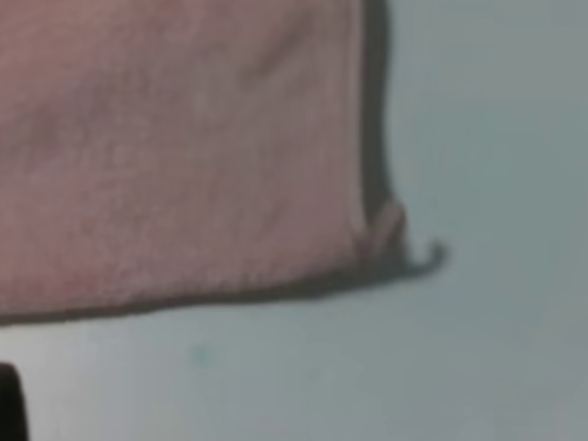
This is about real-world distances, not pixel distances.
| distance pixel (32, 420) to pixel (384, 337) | 14.0 centimetres. |
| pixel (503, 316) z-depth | 40.8 centimetres. |
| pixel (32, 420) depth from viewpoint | 41.7 centimetres. |
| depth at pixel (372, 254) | 40.1 centimetres. |
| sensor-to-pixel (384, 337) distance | 41.1 centimetres. |
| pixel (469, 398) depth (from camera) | 39.9 centimetres. |
